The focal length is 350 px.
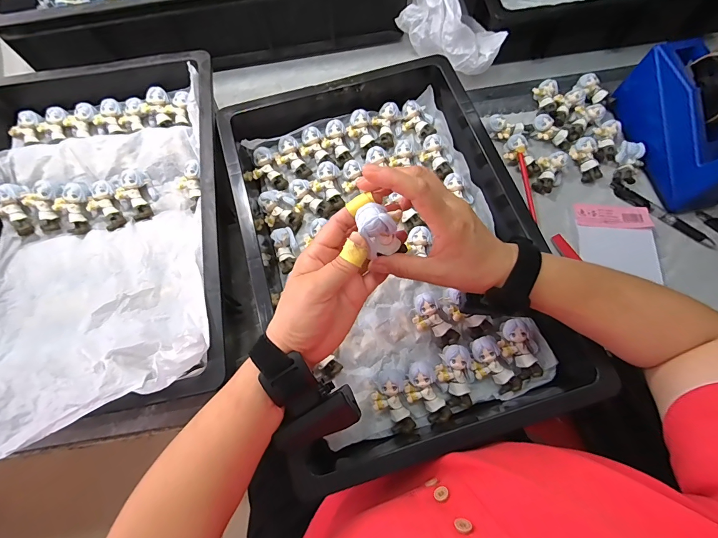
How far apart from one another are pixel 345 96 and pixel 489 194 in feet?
0.80

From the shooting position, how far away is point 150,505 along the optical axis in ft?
0.80

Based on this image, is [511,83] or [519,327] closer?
[519,327]

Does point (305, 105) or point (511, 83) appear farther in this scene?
point (511, 83)

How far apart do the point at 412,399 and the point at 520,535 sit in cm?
15.2

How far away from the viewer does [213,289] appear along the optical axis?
1.172ft

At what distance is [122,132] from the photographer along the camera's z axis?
49.0 cm

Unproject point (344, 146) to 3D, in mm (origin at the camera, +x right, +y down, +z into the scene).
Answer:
(-20, -164, 469)

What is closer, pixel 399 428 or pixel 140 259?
pixel 399 428

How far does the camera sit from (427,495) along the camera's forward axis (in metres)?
0.27

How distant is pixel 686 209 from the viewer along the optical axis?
16.83 inches

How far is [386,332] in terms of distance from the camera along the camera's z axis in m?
0.40

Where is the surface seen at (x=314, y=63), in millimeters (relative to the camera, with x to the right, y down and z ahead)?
(-73, -342, 581)

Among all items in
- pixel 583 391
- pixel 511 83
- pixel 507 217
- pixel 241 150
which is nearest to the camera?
pixel 583 391

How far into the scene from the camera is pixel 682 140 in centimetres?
41.6

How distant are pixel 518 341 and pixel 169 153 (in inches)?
19.00

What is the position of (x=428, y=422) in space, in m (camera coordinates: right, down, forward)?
(0.073, 0.162, 0.368)

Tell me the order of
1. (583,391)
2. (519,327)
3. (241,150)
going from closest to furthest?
(583,391) < (519,327) < (241,150)

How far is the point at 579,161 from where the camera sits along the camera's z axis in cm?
48.2

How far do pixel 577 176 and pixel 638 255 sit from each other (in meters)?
0.13

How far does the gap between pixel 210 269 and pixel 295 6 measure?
1.357ft

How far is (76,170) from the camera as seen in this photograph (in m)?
0.46

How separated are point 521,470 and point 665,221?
385 mm
